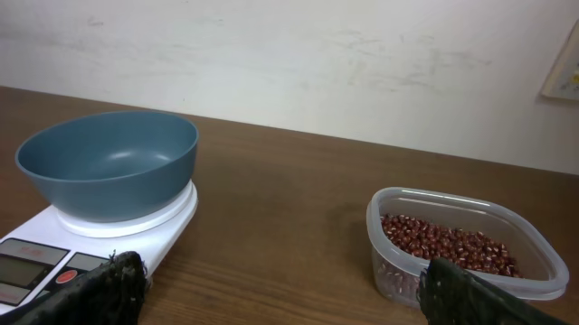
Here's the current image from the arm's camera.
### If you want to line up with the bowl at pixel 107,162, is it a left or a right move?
left

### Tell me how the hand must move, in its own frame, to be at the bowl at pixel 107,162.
left by 9.1 in / down by 3.3 in / forward by 10.4 in

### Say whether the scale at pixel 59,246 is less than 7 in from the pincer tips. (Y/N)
N

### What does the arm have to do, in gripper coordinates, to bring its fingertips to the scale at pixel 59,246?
left by 8.7 in / down by 4.7 in / forward by 5.8 in

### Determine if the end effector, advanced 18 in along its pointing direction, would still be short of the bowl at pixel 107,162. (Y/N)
N

